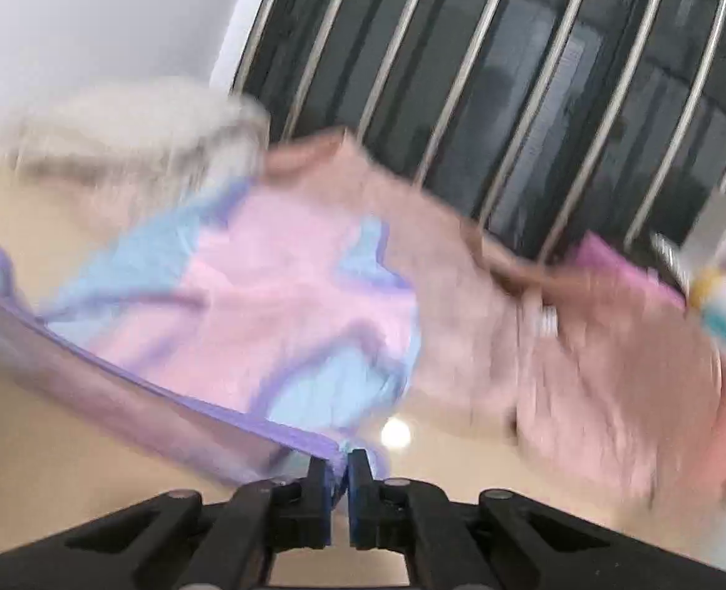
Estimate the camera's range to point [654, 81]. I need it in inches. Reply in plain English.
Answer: Point [654, 81] appears at a camera distance of 27 in.
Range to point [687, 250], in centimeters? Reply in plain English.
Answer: Along the camera's viewing axis, point [687, 250] is 64 cm out.
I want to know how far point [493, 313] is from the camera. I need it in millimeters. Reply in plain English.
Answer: The distance between the lens and point [493, 313] is 519 mm.
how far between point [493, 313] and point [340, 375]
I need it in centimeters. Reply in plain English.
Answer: The distance from point [493, 313] to point [340, 375] is 27 cm.
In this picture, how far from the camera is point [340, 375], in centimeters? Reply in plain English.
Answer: The z-distance from the camera to point [340, 375] is 31 cm.
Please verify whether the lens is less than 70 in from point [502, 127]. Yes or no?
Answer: yes
